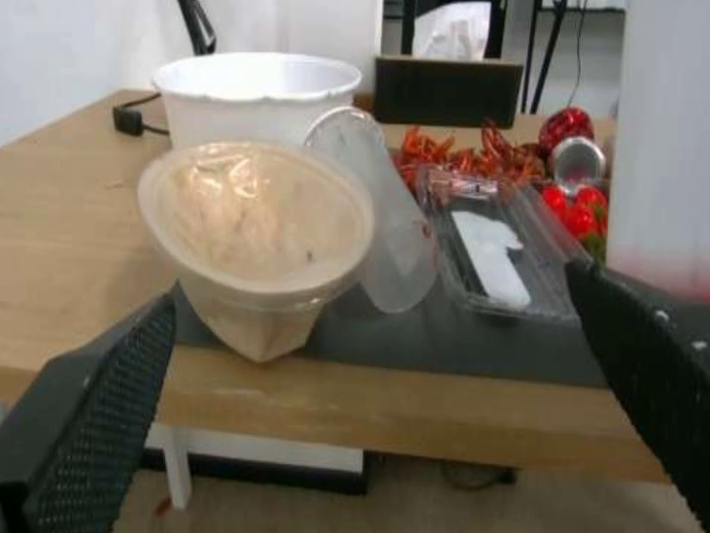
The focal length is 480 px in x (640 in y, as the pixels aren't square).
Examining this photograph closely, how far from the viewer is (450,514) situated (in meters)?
1.110

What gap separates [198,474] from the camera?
113.1 centimetres

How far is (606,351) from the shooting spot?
0.337 ft

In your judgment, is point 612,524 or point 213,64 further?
point 612,524

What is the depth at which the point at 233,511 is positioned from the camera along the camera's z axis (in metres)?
1.073

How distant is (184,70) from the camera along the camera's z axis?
1.695 feet

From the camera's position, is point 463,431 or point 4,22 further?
point 4,22

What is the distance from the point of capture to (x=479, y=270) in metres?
0.351

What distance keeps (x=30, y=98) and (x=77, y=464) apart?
999 millimetres

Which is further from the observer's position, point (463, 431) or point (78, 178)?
point (78, 178)

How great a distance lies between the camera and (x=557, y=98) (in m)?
2.764

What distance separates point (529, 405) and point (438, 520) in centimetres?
91.2

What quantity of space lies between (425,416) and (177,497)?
975 mm

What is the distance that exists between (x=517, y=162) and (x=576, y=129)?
95 mm

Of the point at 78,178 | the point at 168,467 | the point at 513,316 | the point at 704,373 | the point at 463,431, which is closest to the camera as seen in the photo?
the point at 704,373

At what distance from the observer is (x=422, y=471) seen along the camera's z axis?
120.0cm

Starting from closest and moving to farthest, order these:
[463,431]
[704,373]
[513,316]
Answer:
[704,373], [463,431], [513,316]

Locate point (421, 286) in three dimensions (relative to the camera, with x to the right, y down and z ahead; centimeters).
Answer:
(4.4, 1.1, 32.3)

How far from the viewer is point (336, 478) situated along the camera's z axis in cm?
111.8

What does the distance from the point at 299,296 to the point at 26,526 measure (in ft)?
0.516

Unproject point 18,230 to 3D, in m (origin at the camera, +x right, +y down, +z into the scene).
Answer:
(-0.297, -0.024, 0.399)

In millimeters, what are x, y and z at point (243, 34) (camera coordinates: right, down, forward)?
(-193, -300, 802)

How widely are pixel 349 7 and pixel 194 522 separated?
867mm
